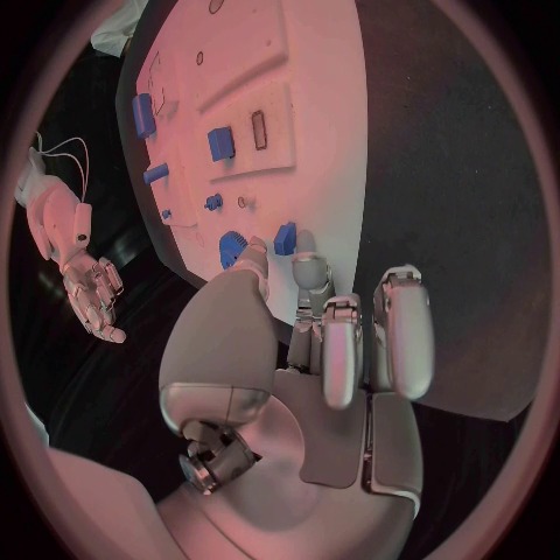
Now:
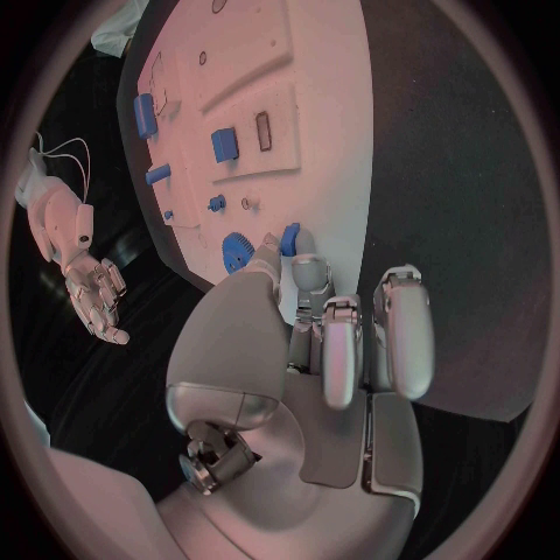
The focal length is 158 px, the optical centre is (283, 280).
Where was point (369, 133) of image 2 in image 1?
[363, 131]
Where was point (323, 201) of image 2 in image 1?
[318, 199]
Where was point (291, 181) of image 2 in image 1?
[286, 179]
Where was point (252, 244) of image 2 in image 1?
[249, 243]
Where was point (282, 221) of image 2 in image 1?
[278, 219]
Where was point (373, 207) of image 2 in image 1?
[369, 204]
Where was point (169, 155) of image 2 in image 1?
[167, 154]
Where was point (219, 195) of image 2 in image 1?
[216, 194]
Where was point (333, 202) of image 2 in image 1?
[328, 200]
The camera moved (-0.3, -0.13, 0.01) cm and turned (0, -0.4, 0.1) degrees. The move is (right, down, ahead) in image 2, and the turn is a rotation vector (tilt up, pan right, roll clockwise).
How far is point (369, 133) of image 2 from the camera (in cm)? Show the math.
In image 1: (363, 131)
Lens distortion: too large to triangulate
Depth ~ 7.6 cm
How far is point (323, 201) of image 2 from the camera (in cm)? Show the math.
In image 1: (318, 199)
Lens distortion: too large to triangulate
Depth ~ 11.6 cm
